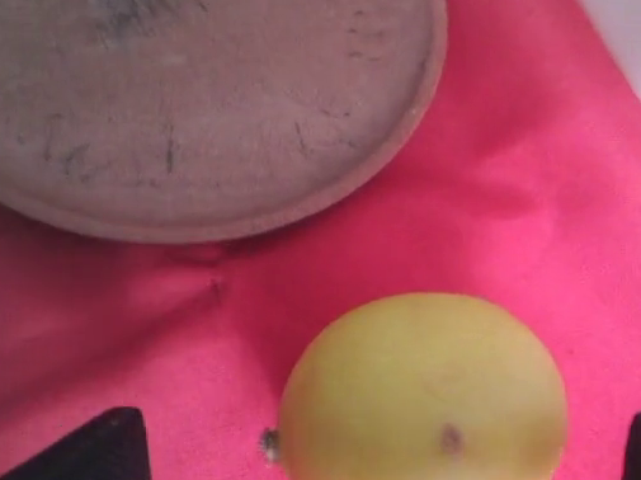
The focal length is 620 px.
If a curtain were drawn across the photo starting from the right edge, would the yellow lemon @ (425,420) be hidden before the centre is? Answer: yes
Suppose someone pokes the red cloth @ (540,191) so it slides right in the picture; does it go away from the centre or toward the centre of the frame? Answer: away from the centre
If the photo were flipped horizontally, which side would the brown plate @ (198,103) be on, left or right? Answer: right
